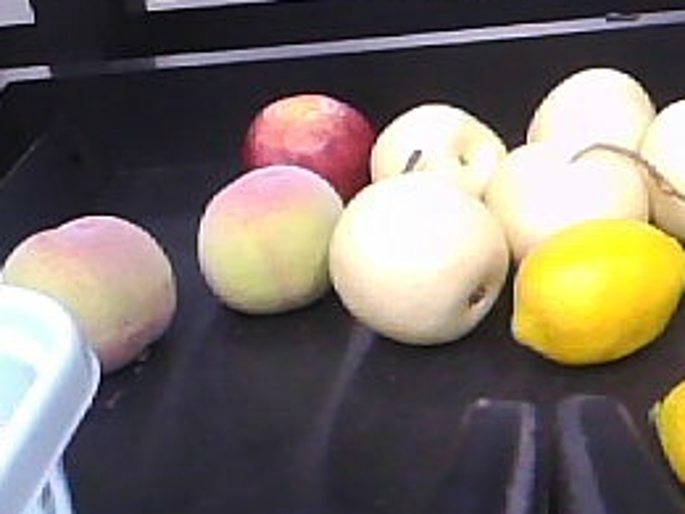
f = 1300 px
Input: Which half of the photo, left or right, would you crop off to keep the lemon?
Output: left
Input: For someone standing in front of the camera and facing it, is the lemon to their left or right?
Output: left
